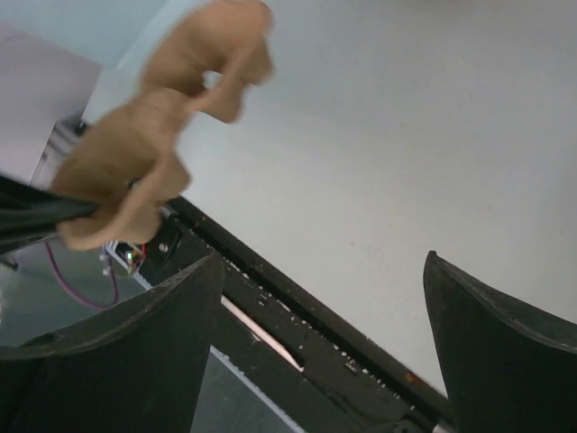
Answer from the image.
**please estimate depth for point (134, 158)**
310 mm

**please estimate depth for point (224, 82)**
259 mm

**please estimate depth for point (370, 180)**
490 mm

